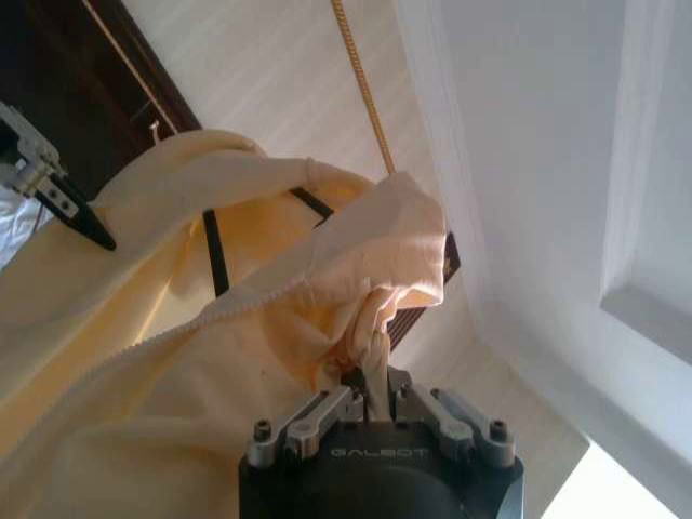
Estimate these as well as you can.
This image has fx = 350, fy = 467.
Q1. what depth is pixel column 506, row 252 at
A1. 8.7 ft.

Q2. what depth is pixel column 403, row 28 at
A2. 6.2 ft.

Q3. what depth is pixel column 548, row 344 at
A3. 9.6 ft.

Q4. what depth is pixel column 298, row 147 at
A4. 5.9 ft.

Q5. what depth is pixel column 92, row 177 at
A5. 4.3 ft.

